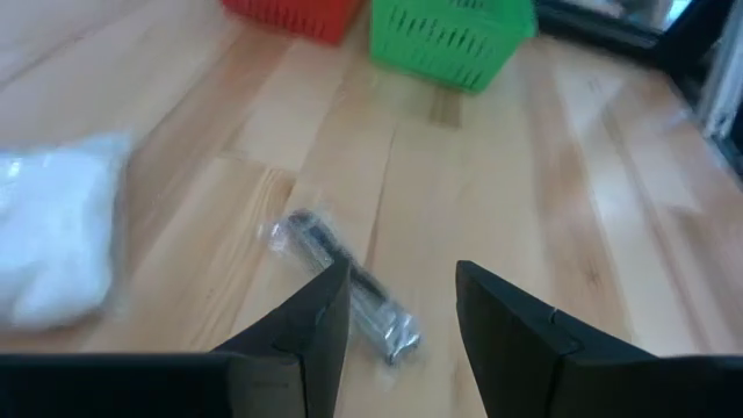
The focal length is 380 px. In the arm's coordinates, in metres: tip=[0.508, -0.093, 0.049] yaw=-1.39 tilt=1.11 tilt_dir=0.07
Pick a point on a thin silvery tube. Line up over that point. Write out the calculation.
Thin silvery tube: pixel (373, 307)
Spot straight below the gripper: (372, 351)
Gap right in the image ≈ -0.001 m
Gap up in the image ≈ 0.018 m
Image right, in the arm's axes = (cos(yaw), sin(yaw)) = (cos(-1.39), sin(-1.39)) = (0.180, -0.984)
Image up, in the arm's axes = (-sin(yaw), cos(yaw)) = (0.984, 0.180)
Move = gap right × image right + gap up × image up = -0.001 × (0.180, -0.984) + 0.018 × (0.984, 0.180) = (0.018, 0.004) m
Target = tip + move = (0.508, -0.093) + (0.018, 0.004) = (0.526, -0.089) m
Distance to move = √(0.018² + 0.004²) = 0.018 m
Already lined up (within 0.02 m)? 0.018 < 0.02, so yes
